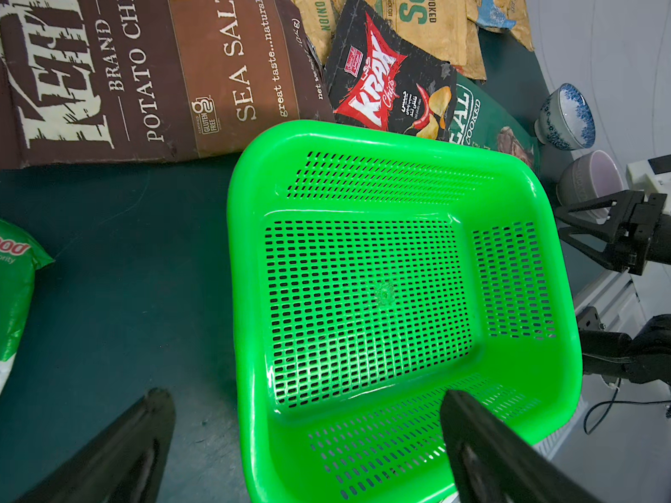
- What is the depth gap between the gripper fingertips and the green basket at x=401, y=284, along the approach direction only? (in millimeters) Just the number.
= 219
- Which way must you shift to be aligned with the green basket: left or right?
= right
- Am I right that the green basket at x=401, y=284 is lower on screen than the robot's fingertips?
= no
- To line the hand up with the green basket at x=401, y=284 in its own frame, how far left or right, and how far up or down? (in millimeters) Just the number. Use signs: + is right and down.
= 110, 101
